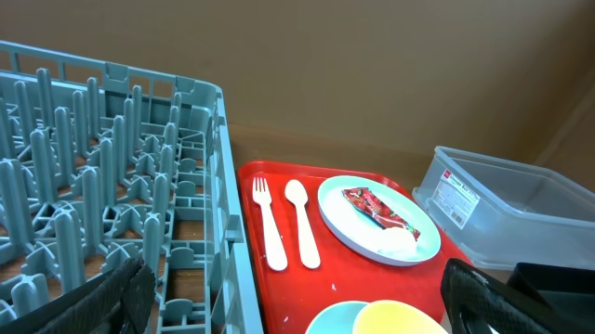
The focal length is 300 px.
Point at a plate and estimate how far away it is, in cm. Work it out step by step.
Location: (354, 227)
Endpoints: (319, 188), (434, 255)
Apparent size = sqrt((434 - 319)^2 + (255 - 188)^2) = 133 px
True size: about 17.9 cm
Depth = focal length * true size / apparent size = 300 * 17.9 / 133 = 40.4 cm
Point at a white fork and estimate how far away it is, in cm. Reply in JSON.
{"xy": [261, 194], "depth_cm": 41.3}
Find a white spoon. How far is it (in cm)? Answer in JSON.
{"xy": [296, 195], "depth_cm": 43.0}
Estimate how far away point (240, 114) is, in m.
0.61
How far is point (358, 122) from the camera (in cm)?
68.3
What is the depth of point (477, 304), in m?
0.08
